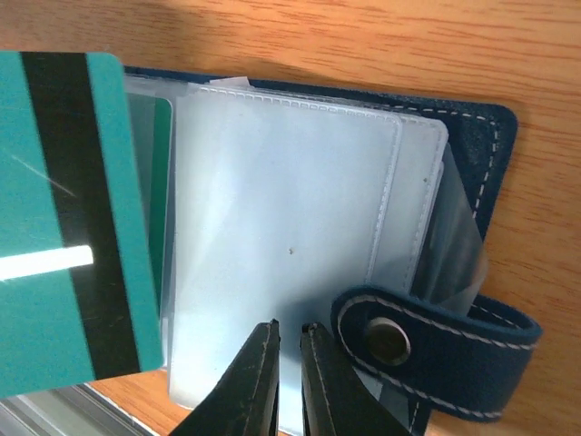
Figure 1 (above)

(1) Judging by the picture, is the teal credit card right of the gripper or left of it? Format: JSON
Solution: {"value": "left"}
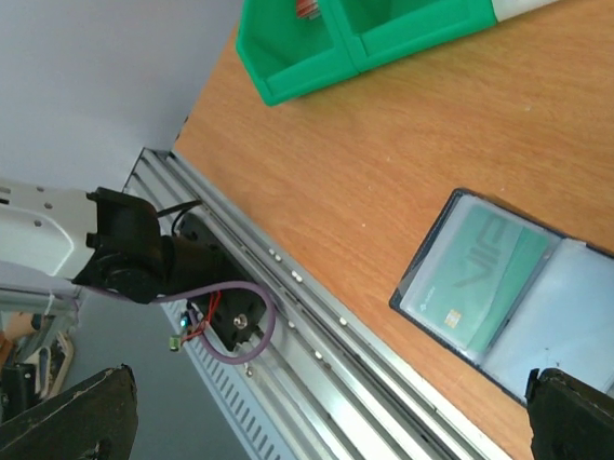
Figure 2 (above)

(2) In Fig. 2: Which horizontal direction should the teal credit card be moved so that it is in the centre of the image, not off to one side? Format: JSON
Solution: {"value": "left"}
